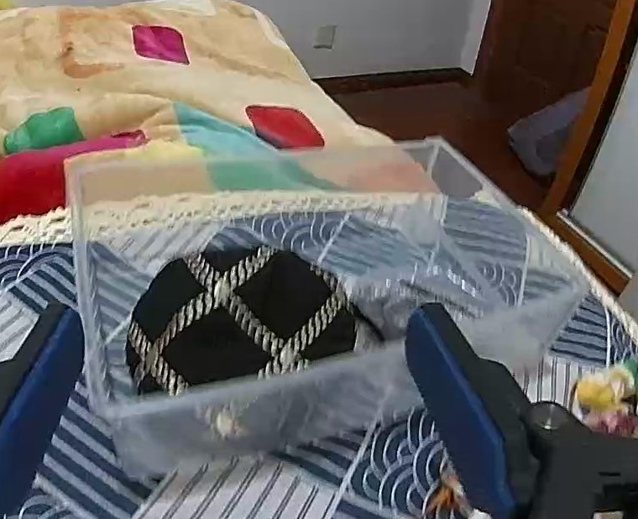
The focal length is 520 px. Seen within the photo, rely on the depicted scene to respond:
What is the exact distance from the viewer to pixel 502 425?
0.082m

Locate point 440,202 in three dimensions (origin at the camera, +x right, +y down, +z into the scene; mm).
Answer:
(89, -39, 371)

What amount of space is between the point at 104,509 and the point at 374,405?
0.133 metres

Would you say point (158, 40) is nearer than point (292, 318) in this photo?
No

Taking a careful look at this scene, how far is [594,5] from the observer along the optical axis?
5.265 feet

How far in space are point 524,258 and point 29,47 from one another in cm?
67.5

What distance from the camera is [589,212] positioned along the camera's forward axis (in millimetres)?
1346

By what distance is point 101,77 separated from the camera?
0.594 meters

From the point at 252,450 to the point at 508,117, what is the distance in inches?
88.45

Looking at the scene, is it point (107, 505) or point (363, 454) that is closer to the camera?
point (107, 505)

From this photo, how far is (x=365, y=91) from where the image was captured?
2.084m

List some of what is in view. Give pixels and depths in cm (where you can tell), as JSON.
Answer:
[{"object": "clear plastic bin", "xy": [524, 298]}, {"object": "blue patterned cloth", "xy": [247, 508], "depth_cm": 21.4}]

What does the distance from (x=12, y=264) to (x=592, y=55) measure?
6.737 ft

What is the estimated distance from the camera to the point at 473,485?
83 millimetres

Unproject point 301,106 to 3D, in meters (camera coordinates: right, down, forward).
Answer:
(-0.022, -0.210, 0.690)

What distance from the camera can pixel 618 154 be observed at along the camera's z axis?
3.995 feet

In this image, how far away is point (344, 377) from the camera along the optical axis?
202 mm

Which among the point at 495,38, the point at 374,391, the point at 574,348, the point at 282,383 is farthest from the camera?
the point at 495,38
